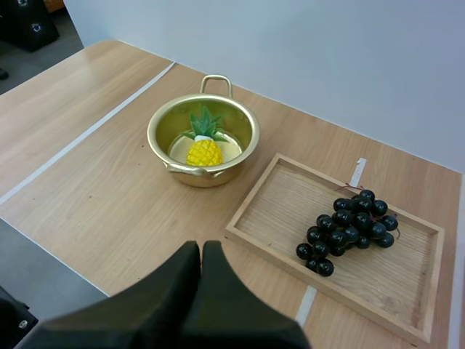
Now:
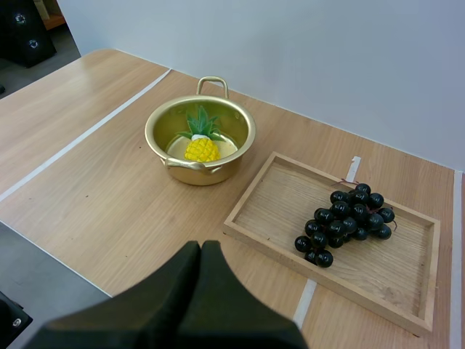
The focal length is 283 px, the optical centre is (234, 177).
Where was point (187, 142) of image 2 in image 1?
[189, 142]
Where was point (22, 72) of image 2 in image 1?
[25, 57]
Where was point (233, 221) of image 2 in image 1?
[235, 226]
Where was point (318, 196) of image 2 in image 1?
[322, 200]
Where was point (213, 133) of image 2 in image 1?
[217, 133]
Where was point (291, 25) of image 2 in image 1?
[299, 21]
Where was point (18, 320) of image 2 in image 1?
[24, 321]
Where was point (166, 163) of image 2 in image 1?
[168, 167]
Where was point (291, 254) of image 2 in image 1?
[292, 261]
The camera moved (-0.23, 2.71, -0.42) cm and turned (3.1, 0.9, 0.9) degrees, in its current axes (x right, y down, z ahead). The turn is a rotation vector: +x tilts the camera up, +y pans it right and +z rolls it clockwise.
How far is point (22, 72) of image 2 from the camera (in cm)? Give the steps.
Same point in image 1: (25, 57)
Lens distortion: small
Without the rotation = (25, 57) rotated by (-3.1, -0.9, -0.9) degrees = (21, 77)
Shift in y = 77 - 72 = 5 px, too small to triangulate
Depth by eye ~ 181.0 cm
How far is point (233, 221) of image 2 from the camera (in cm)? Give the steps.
Same point in image 1: (235, 226)
Lens distortion: small
Without the rotation = (235, 226) rotated by (-3.1, -0.9, -0.9) degrees = (231, 242)
Shift in y = 242 - 221 = 21 px
Pixels from centre = 242 - 177 = 65 px
Depth = (focal length * move down - pixels from centre * move ahead) / shift = (283 * 2.71 - 65 * (-0.42)) / 21 = (766.93 - (-27.3)) / 21 = 794.23 / 21 = 37.8 cm
